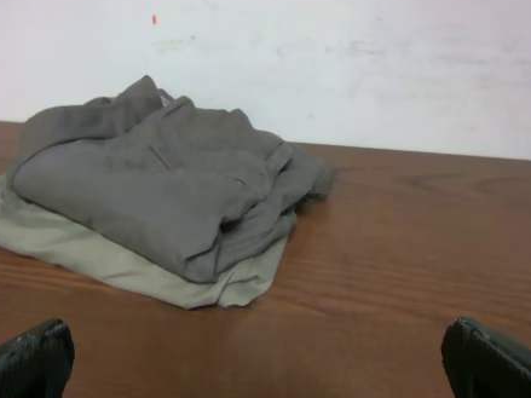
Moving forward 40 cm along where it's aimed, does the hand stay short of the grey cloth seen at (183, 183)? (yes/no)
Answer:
no
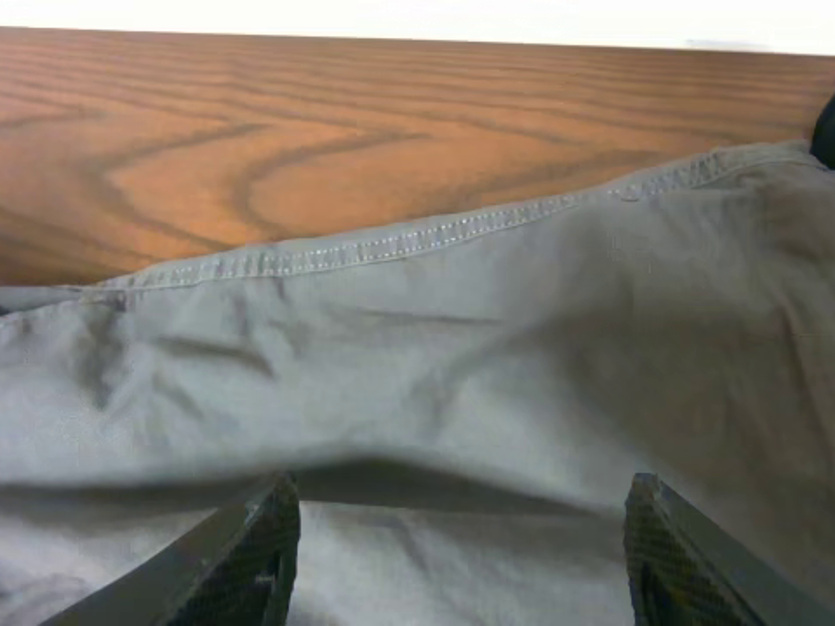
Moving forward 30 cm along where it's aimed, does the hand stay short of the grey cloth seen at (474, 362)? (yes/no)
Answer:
no
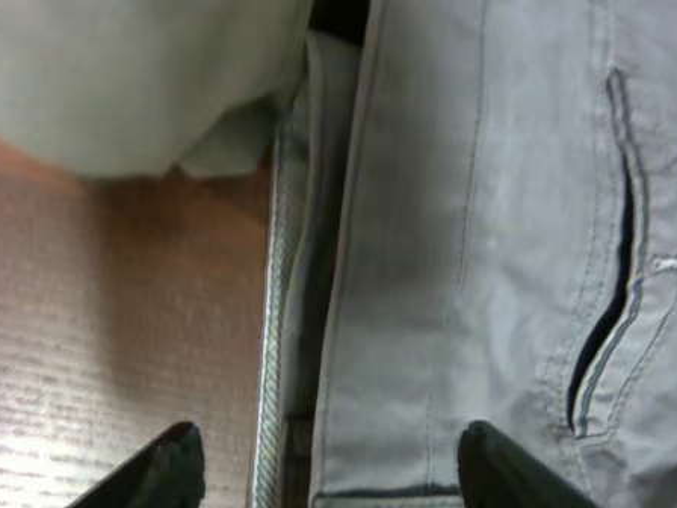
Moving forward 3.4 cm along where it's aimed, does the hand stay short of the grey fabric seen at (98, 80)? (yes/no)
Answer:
yes
